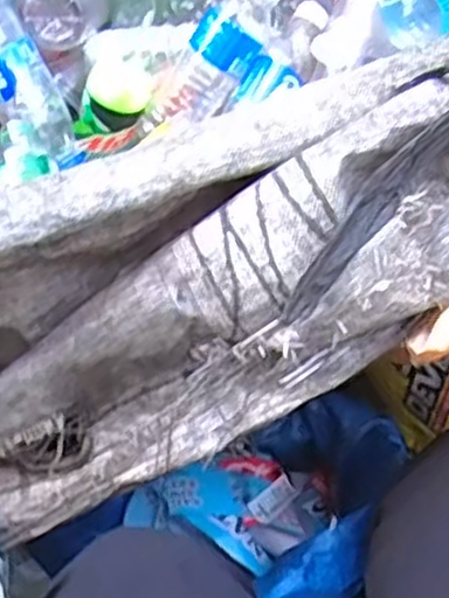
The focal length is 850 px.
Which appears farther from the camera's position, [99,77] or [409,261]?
[99,77]

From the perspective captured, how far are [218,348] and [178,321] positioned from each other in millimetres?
31

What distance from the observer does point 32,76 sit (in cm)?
76.1

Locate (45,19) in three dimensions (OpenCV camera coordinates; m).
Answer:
(-0.164, -0.256, 0.772)

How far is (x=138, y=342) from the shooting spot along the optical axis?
1.850 ft

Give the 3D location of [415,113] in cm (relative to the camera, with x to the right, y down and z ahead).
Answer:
(12.4, -12.0, 54.9)

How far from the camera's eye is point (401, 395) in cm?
76.2

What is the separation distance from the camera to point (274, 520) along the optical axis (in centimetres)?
74.7

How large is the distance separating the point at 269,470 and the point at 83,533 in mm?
177

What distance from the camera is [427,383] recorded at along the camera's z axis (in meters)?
0.73

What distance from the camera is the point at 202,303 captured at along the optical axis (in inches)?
21.77

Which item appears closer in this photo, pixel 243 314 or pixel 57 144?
pixel 243 314

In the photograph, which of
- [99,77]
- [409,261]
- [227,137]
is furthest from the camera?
[99,77]

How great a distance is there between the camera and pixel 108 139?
2.563 feet

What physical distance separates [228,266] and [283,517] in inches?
12.02

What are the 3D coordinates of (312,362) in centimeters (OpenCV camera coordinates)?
(5.6, 4.0, 54.0)

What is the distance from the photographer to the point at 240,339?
21.87 inches

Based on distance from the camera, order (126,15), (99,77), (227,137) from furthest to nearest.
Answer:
(126,15) > (99,77) > (227,137)

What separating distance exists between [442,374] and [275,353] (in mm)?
229

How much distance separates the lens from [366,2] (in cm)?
69.2

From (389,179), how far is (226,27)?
27.0 cm

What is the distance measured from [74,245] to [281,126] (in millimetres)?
163

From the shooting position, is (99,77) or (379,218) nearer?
(379,218)
